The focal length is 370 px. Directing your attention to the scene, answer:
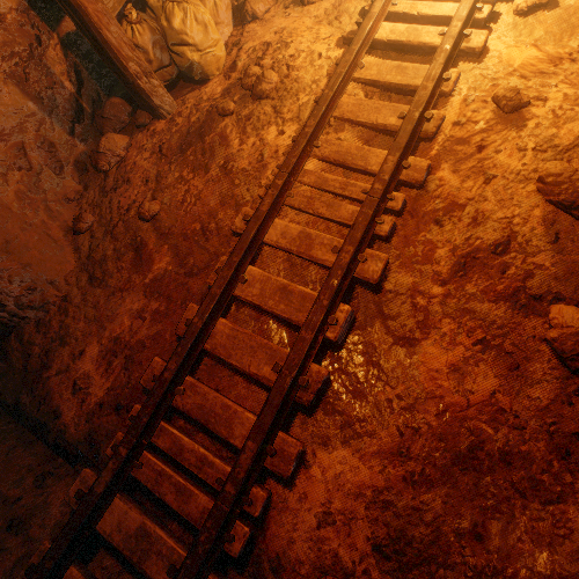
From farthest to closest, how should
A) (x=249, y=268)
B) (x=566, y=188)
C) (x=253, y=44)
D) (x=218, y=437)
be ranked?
(x=253, y=44) > (x=249, y=268) > (x=218, y=437) > (x=566, y=188)

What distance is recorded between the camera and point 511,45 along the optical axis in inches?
107

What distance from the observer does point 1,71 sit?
2.92 m

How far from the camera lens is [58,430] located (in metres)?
2.84

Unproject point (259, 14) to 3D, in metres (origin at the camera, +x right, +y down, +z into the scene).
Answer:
(-0.30, -2.87, 3.70)

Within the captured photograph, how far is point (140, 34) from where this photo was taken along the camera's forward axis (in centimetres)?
318

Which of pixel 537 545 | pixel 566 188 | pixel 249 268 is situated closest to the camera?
pixel 537 545

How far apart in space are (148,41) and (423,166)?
267cm

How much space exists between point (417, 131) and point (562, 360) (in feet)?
5.67

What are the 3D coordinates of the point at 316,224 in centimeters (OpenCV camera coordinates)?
(20, -48, 264)

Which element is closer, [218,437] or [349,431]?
[349,431]

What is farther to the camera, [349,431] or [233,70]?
[233,70]

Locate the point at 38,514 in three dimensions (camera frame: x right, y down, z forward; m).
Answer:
(-1.61, 1.45, 2.56)

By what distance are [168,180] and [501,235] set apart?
2694 millimetres

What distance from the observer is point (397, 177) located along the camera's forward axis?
250 centimetres

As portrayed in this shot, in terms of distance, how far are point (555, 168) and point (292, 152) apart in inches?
67.2

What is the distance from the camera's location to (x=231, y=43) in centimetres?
373

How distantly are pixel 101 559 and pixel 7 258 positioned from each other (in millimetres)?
2198

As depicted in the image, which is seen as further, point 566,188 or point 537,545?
point 566,188

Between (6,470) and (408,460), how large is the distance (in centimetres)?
274

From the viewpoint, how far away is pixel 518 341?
2.07 meters

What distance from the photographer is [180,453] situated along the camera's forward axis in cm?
232

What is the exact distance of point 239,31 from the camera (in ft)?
12.3
